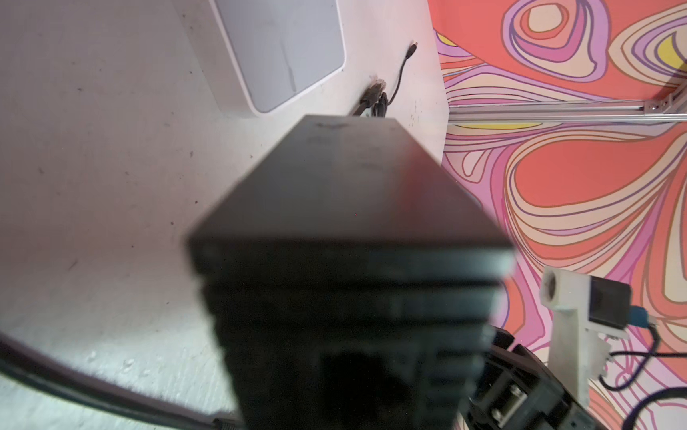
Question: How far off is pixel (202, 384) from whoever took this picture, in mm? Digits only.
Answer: 153

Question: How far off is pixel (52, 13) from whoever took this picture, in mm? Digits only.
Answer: 84

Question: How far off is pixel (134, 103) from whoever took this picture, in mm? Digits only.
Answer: 105

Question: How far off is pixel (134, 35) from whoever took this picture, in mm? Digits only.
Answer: 102

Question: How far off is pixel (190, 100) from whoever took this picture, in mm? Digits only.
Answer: 124

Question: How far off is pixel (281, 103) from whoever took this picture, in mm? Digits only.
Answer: 144

